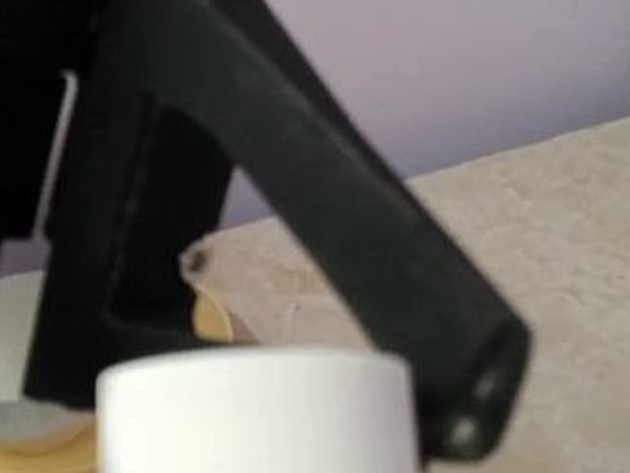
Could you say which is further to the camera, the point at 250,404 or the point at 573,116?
the point at 573,116

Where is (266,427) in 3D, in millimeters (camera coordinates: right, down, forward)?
(-4, 15, 74)

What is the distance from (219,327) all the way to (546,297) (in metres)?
0.209

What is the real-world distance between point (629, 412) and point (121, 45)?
457 millimetres

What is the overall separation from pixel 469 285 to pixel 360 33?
68.4 cm

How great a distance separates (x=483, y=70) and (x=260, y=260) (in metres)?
0.273

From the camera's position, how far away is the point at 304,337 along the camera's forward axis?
0.608 metres

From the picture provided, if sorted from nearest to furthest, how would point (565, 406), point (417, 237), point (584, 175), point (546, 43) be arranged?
1. point (417, 237)
2. point (565, 406)
3. point (584, 175)
4. point (546, 43)

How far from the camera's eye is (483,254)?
26.44 inches

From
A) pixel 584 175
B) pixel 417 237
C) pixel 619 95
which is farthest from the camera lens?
pixel 619 95

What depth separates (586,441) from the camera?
505 millimetres

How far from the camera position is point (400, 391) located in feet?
0.271

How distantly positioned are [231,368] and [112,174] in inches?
2.27

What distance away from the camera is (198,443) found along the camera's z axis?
74 millimetres

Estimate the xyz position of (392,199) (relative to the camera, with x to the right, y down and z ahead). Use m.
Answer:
(0.008, -0.004, 0.098)

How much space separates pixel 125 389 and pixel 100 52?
0.062m

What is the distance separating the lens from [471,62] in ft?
2.662

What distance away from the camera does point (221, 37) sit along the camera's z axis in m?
0.112

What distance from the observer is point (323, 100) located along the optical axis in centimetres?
11.0

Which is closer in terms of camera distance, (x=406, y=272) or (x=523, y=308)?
(x=406, y=272)

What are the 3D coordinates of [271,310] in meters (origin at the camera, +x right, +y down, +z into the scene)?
(-0.028, 0.048, 0.636)

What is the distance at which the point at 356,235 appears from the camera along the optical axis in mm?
100

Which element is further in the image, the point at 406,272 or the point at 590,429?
the point at 590,429
